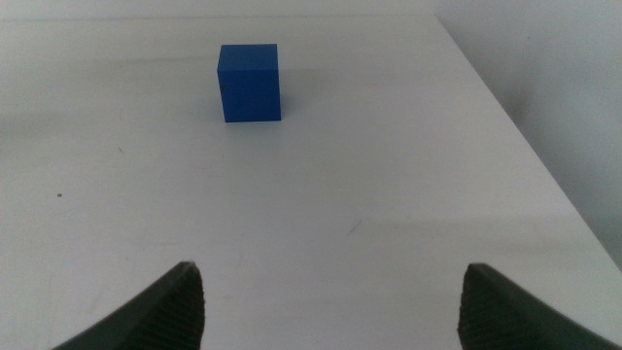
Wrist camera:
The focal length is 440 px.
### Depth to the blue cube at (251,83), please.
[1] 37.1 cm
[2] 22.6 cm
1

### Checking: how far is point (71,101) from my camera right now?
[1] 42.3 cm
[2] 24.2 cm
1

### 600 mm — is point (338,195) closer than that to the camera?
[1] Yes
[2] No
1

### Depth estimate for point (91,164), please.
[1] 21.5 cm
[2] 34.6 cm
2

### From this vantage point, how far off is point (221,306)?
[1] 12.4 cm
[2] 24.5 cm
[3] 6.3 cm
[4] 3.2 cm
2

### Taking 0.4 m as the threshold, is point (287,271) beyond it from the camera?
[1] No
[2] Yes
1

